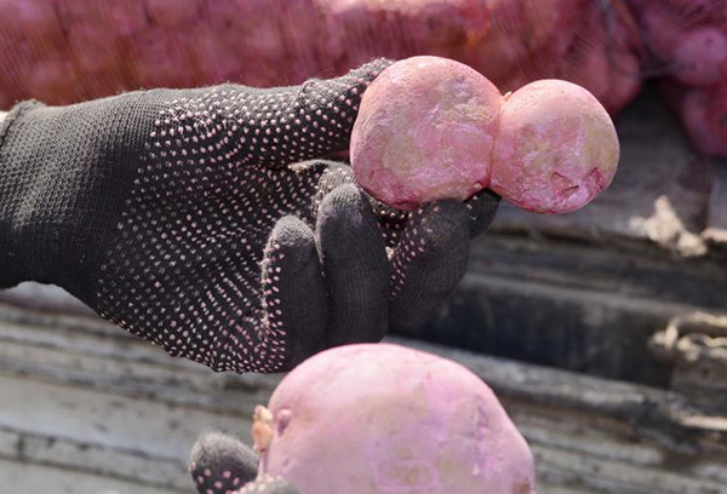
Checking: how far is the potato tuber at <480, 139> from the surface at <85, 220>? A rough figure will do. Just about 17 centimetres.
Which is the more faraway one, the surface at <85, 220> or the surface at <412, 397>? That would be the surface at <85, 220>.
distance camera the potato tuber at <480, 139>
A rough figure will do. Roughly 49 centimetres.
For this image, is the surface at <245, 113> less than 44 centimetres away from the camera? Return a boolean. false
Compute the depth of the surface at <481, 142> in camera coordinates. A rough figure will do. Looks like 49 centimetres.
